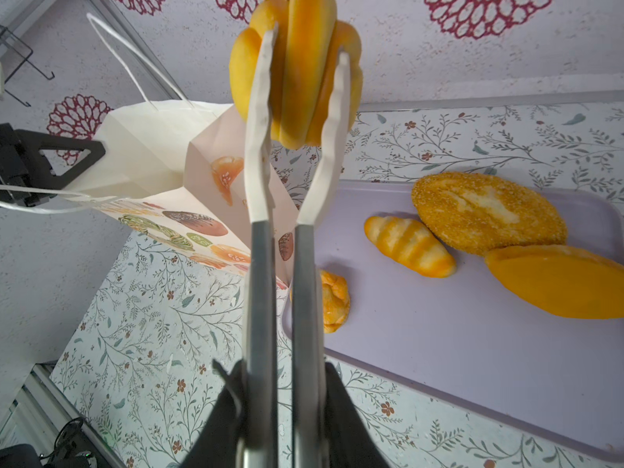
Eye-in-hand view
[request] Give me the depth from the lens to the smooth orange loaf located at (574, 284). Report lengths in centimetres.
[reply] Approximately 29.5 cm.
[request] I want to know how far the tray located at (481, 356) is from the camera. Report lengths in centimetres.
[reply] The depth is 33.1 cm.
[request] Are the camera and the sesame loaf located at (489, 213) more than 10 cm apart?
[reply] Yes
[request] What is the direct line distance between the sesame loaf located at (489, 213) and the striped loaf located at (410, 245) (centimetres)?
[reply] I'd say 9.4 cm.
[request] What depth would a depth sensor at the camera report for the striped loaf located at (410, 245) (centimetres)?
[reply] Around 37.4 cm.
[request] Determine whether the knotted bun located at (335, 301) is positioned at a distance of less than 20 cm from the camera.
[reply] No
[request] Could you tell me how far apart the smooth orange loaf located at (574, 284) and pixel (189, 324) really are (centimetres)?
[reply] That's roughly 53.6 cm.
